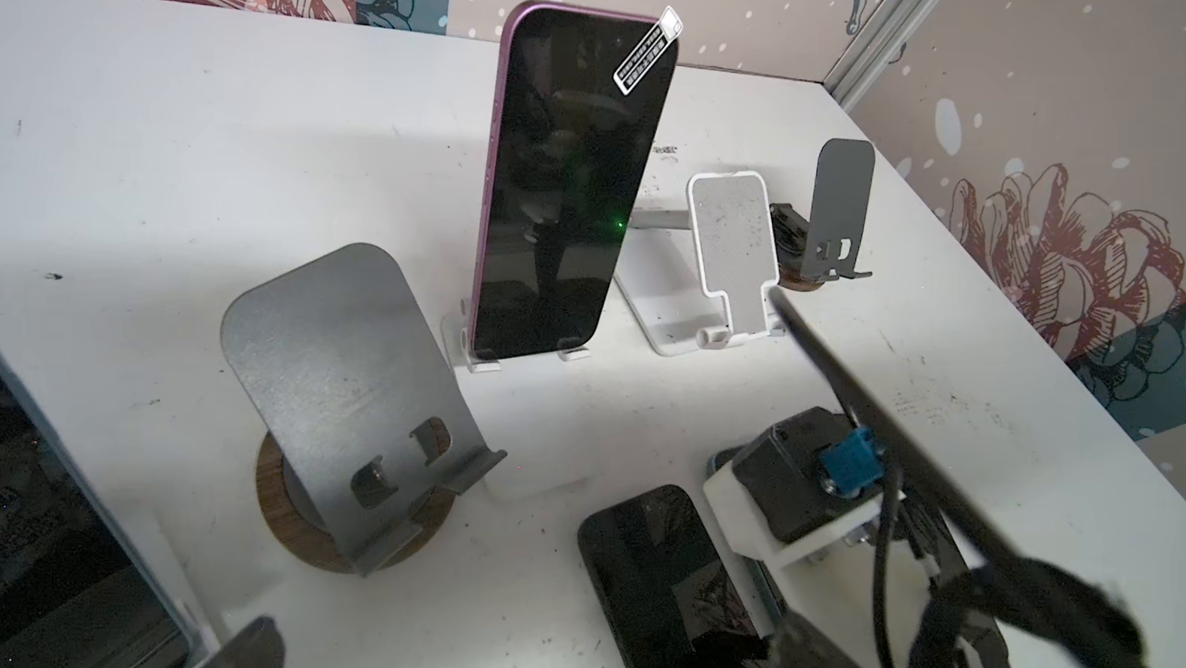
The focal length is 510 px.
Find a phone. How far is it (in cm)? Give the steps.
Pixel: (570, 144)
Edge pixels: (541, 352), (595, 9)
Span in the image = sqrt((595 - 541)^2 + (352 - 9)^2) = 347 px
True span: about 14.3 cm
Distance = focal length * true span / span in the image = 510 * 14.3 / 347 = 21.0 cm
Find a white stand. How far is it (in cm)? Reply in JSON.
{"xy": [520, 394], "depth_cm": 29.1}
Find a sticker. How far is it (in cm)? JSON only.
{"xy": [665, 31], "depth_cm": 18.8}
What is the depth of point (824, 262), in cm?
40.4
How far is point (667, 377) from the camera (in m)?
0.337
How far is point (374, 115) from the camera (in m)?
0.393
